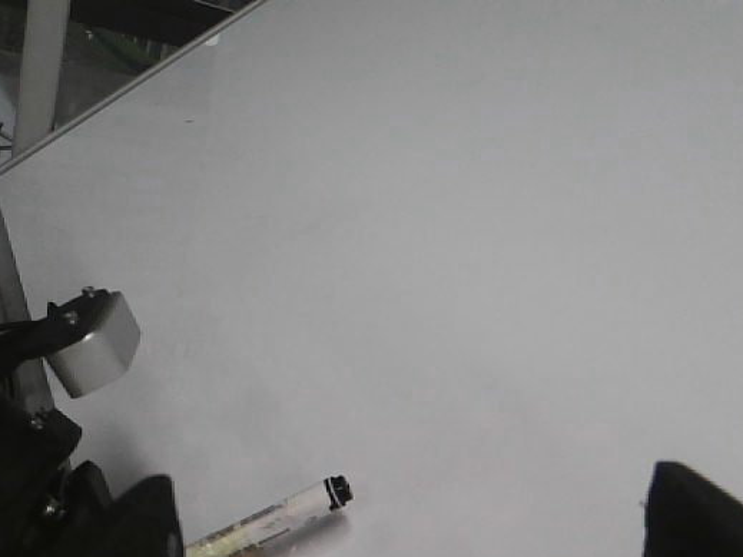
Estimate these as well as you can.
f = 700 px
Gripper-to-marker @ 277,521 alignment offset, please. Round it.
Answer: The move is 7 centimetres to the left and 14 centimetres down.
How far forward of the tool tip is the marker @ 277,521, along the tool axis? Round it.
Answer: 20 centimetres.
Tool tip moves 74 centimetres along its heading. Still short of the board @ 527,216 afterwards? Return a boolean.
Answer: False
